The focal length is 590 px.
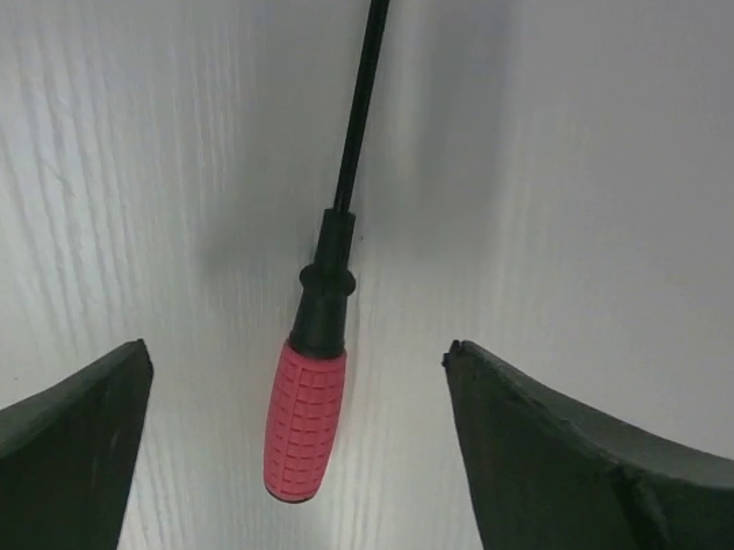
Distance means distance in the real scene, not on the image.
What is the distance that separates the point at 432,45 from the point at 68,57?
0.313ft

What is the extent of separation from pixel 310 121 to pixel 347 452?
0.118 m

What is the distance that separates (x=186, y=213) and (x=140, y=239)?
0.054 feet

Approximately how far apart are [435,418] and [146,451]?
0.104 meters

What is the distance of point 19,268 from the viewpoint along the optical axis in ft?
0.549

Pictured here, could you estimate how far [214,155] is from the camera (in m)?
0.162

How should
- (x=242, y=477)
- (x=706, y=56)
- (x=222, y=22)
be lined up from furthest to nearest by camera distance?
(x=242, y=477) → (x=706, y=56) → (x=222, y=22)

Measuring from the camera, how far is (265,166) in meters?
0.165

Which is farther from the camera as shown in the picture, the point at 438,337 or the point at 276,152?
the point at 438,337

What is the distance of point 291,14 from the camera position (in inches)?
5.90

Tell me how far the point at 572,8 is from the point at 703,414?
0.497 ft

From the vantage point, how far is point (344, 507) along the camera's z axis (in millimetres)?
222

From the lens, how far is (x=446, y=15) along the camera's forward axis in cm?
15.5

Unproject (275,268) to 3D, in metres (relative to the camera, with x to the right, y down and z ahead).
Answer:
(-0.028, -0.002, 0.178)

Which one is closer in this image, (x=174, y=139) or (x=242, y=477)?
(x=174, y=139)

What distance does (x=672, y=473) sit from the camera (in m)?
0.071

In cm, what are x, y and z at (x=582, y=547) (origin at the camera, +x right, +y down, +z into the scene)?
(2.9, 3.7, 8.2)

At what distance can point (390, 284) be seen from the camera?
0.186 meters

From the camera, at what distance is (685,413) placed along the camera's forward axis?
222 millimetres

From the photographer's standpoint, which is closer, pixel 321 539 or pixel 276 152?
pixel 276 152

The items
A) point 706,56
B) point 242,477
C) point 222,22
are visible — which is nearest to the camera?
point 222,22

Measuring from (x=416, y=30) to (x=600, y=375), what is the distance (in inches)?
5.14

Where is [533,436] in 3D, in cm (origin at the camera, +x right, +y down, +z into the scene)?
(2.7, 2.6, 9.8)
